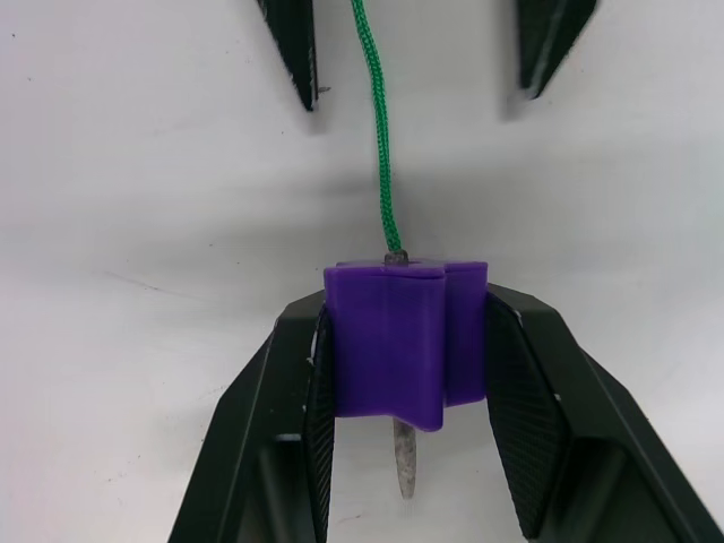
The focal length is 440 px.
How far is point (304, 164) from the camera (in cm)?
10.5
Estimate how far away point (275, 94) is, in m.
0.104
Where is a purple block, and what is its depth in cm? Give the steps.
Location: (405, 321)
Endpoints: (405, 266), (405, 421)
Size in the image = 421 - 266 = 155 px
Real size ~ 2.9 cm
Depth = focal length * real size / size in the image = 440 * 2.9 / 155 = 8.2 cm
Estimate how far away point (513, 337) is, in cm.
7.2
